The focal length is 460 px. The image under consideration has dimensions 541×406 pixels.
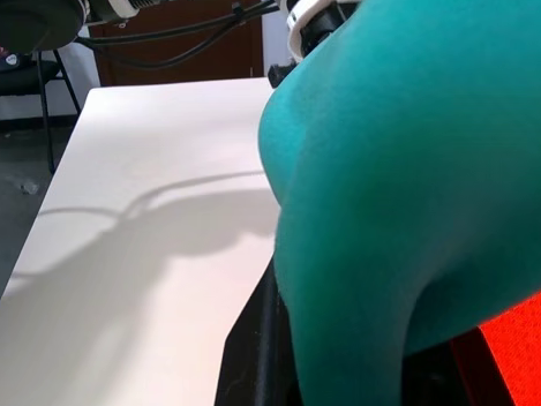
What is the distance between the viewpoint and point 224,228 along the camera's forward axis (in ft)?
1.272

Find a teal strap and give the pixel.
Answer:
[399,317]

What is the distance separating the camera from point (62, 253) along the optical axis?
37.0 centimetres

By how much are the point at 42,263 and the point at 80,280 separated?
4.2 cm

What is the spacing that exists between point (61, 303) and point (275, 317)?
0.302m

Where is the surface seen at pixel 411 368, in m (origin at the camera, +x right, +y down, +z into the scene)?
(0.019, 0.022, 0.060)

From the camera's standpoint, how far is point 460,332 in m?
0.059

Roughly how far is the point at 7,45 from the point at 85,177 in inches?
7.63

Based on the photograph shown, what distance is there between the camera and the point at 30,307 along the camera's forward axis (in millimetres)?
321

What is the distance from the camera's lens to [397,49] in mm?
47

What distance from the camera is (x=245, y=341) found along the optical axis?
0.216ft

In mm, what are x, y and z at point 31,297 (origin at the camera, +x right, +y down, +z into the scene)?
(-169, 67, 330)

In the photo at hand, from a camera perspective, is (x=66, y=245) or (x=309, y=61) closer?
(x=309, y=61)

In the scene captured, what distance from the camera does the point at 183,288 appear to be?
1.081ft

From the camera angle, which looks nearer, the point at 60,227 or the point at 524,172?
the point at 524,172

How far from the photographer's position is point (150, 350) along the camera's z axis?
0.935ft

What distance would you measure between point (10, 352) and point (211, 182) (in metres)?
0.222

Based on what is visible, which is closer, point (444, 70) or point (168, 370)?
point (444, 70)
